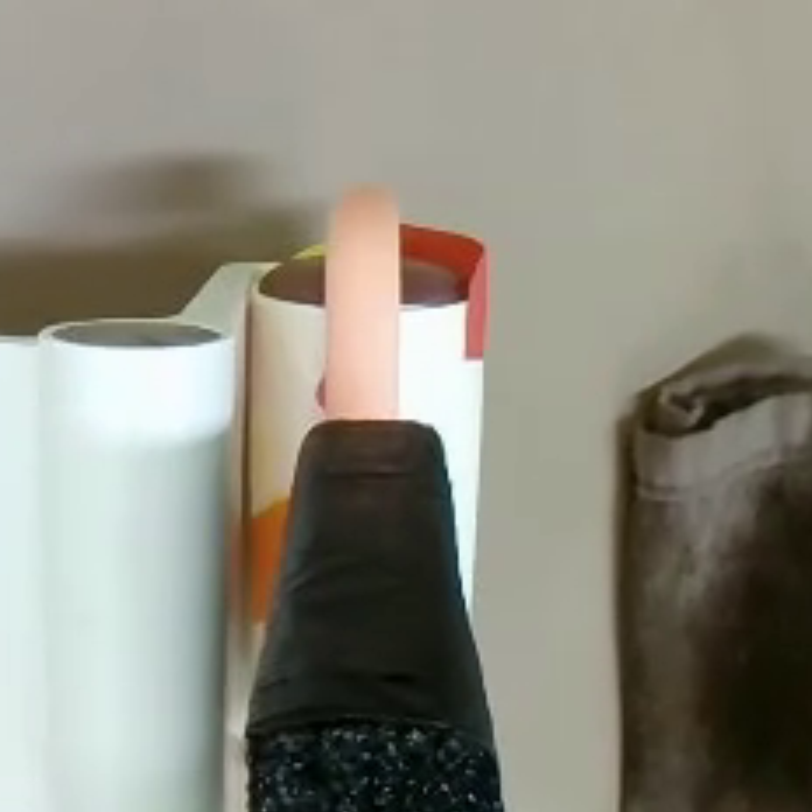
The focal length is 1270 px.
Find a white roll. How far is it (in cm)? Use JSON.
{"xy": [138, 393], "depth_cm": 15.6}
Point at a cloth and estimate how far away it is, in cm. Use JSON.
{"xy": [792, 621], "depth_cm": 35.9}
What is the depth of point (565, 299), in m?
0.319
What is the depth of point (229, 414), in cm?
16.2
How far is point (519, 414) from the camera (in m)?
0.321
